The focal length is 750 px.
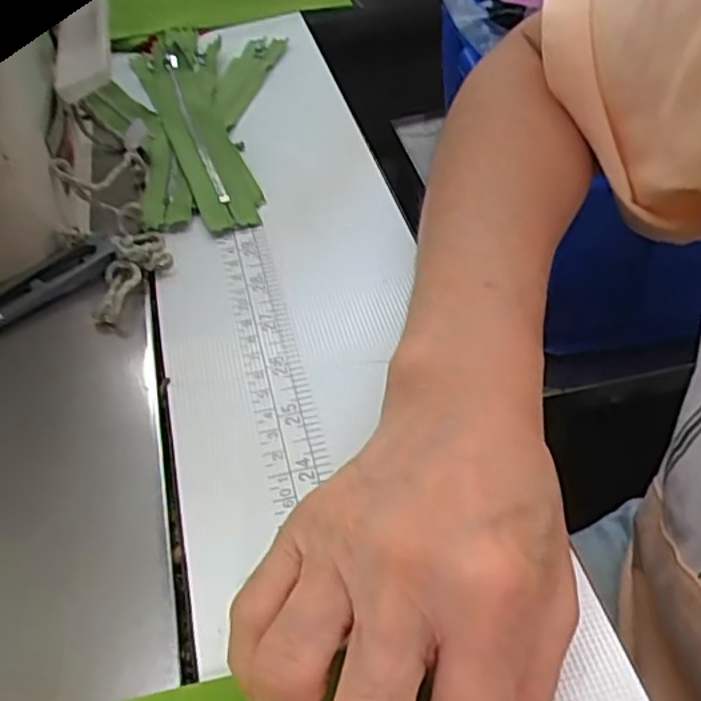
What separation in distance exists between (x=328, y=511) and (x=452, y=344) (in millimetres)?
74

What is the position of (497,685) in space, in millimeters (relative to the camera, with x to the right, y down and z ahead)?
(32, 73, 163)

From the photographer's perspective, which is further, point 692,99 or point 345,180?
point 345,180

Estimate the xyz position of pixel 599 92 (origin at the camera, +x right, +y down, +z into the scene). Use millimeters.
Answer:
(99, -102, 296)

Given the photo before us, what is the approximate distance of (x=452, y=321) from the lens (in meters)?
0.25

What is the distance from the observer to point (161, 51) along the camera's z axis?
466 mm

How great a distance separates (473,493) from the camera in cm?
18.9

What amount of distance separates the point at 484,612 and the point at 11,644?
23.48 inches

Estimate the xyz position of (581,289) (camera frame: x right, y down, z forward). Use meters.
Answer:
(0.183, -0.048, 0.589)

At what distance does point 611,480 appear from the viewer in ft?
1.91

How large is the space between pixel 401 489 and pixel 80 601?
545 millimetres

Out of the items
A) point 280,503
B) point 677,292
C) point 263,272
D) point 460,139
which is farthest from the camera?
point 677,292

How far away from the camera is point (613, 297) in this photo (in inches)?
23.52

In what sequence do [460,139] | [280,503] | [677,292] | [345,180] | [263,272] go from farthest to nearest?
[677,292] > [345,180] > [263,272] > [460,139] > [280,503]

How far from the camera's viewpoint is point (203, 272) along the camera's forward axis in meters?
0.34

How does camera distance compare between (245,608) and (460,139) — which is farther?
(460,139)

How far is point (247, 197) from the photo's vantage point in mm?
365

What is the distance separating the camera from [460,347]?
23.9 centimetres

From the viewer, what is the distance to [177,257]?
1.119 ft

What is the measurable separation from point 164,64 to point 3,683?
0.51m

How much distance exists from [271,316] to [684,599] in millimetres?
198

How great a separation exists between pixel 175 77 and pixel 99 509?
0.39 m

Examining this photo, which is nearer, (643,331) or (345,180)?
(345,180)
